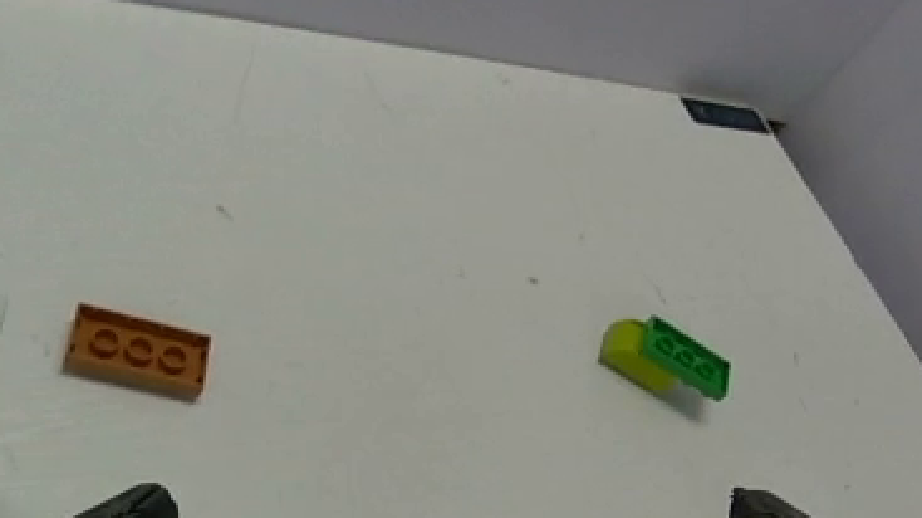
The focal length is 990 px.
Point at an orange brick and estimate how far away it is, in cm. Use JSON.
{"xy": [126, 350], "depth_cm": 46.5}
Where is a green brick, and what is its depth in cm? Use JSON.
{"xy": [672, 350], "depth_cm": 63.5}
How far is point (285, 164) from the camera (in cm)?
60.0
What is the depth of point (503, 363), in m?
0.599
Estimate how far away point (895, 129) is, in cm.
91.9
